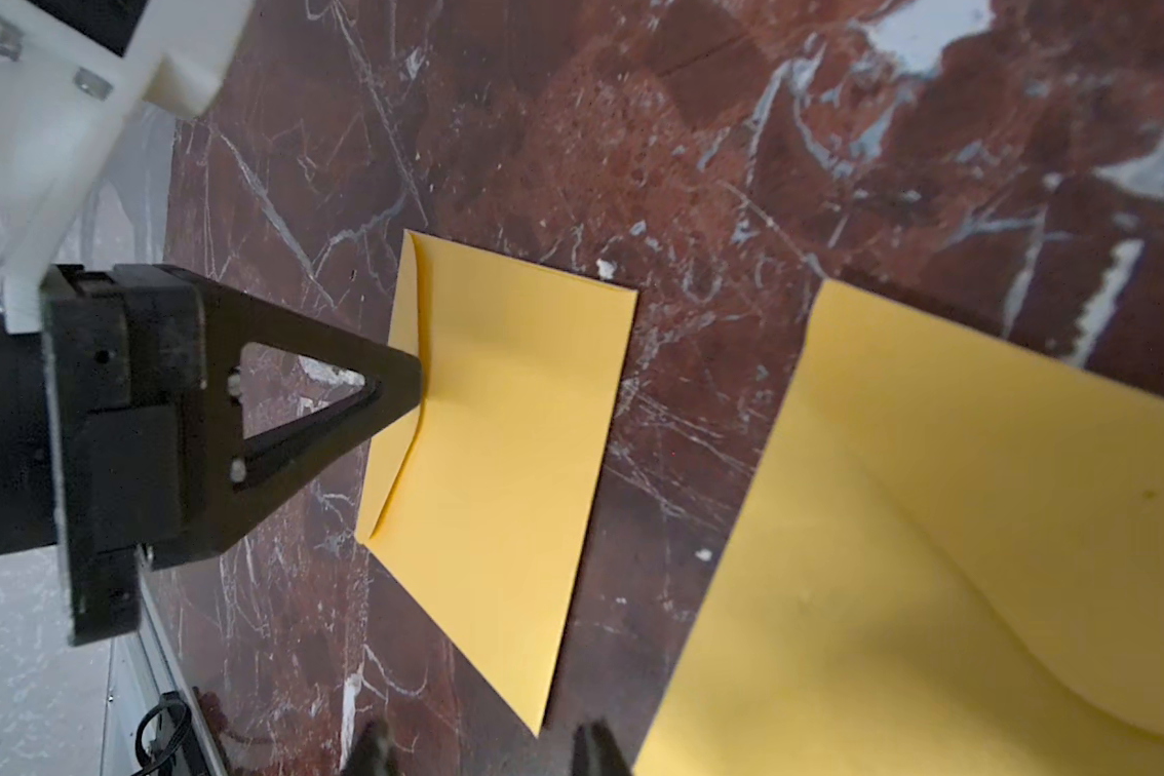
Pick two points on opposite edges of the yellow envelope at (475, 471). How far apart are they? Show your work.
True span ≈ 10.9 cm
Opposite edges: (441, 627), (522, 262)
Apparent span = √((522 - 441)² + (627 - 262)²) = 374 px
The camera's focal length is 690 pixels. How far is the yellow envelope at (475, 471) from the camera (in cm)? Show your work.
Depth = focal length · true span / apparent span = 690 · 10.9 / 374 = 20.1 cm
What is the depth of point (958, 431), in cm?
10.7
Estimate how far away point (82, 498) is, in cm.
13.1
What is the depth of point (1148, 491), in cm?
9.0
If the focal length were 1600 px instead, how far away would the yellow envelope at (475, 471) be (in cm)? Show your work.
Depth = focal length · true span / apparent span = 1600 · 10.9 / 374 = 46.6 cm
